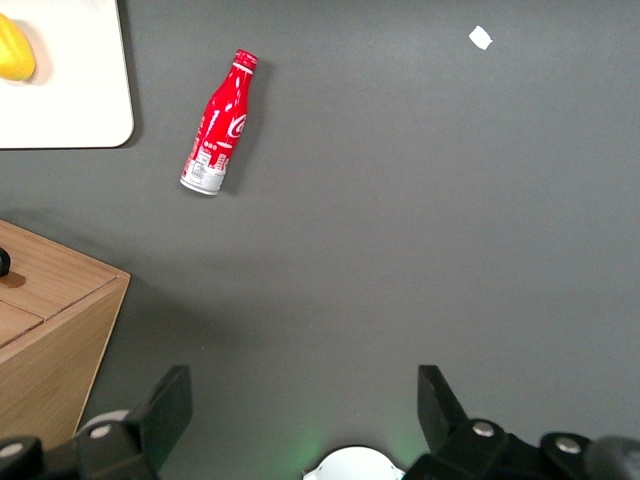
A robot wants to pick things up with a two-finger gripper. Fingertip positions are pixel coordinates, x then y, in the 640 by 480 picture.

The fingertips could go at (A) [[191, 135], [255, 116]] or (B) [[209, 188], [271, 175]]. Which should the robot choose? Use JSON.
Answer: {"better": "A", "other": "finger_hits_object"}

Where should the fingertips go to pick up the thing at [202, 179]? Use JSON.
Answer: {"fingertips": [[199, 112], [250, 135]]}

